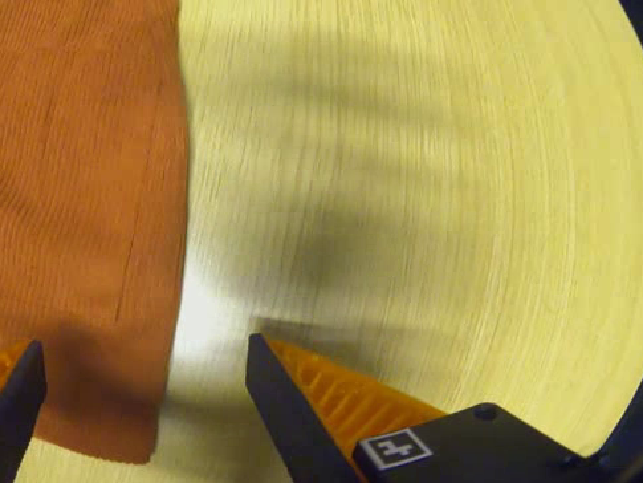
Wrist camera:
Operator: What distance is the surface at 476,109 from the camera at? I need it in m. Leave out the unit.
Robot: 0.217
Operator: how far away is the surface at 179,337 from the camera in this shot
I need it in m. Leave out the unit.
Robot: 0.170
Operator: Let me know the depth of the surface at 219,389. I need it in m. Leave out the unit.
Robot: 0.171
